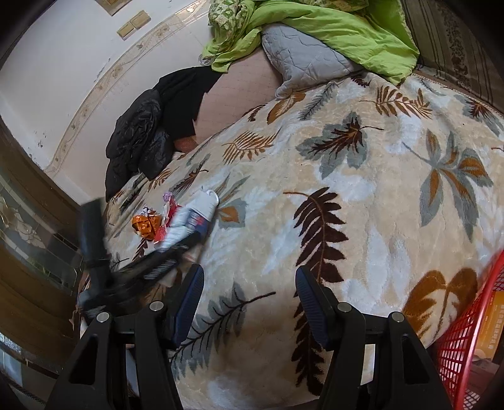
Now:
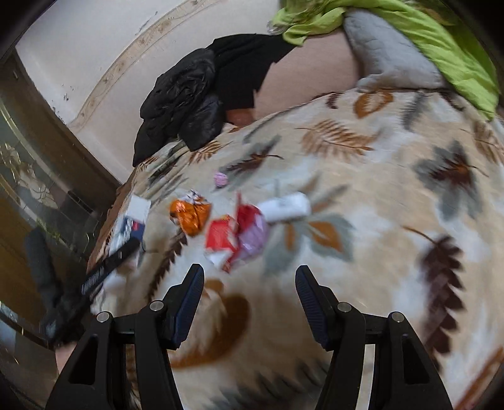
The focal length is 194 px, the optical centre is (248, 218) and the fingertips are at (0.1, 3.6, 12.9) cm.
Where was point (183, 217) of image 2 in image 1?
[141, 227]
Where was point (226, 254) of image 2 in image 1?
[167, 244]
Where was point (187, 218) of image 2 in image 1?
[143, 226]
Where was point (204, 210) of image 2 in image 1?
[155, 219]
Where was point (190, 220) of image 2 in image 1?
[145, 227]
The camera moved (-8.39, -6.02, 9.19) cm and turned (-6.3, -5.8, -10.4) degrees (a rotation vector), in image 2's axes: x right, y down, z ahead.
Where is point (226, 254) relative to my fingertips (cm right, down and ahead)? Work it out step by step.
In image 1: (167, 244)
Lens distortion: small
With the camera's turn undone = (167, 244) rotated by (6.3, 5.8, 10.4) degrees = (188, 209)
Shift in y = 209 - 254 = -45 px
Pixels from centre = 209 - 218 = -9 px
Depth = (focal length · move down - pixels from centre · move ahead) / shift = (194 · (-6.02) - (-9) · 9.19) / (-45) = (-1167.88 - (-82.71)) / (-45) = -1085.17 / (-45) = 24.1 cm
Right of the camera = (x - centre x) · depth / focal length = (226 - 248) · 24.1 / 194 = -2.7 cm
Down from the camera = (y - centre y) · depth / focal length = (254 - 218) · 24.1 / 194 = 4.5 cm
From the fingertips = (right, down, depth) - fingertips = (-2.7, 4.5, 24.1) - (0.1, 3.6, 12.9) = (-2.8, 0.9, 11.2) cm
Would the fingertips close on that exact spot? no
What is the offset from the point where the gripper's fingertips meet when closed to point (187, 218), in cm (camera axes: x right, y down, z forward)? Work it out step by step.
In image 1: (143, 226)
Lens distortion: large, but it mostly cancels out here
With the camera's turn undone = (143, 226) rotated by (6.3, 5.8, 10.4) degrees = (169, 188)
Shift in y = 188 - 218 = -30 px
Pixels from centre = 188 - 218 = -30 px
Depth = (focal length · move down - pixels from centre · move ahead) / shift = (194 · (-6.02) - (-30) · 9.19) / (-30) = (-1167.88 - (-275.7)) / (-30) = -892.18 / (-30) = 29.7 cm
Right of the camera ≈ -9.7 cm
Down from the camera ≈ 0.1 cm
From the fingertips = (right, down, depth) - fingertips = (-9.7, 0.1, 29.7) - (0.1, 3.6, 12.9) = (-9.8, -3.5, 16.8) cm
Would the fingertips close on that exact spot? no
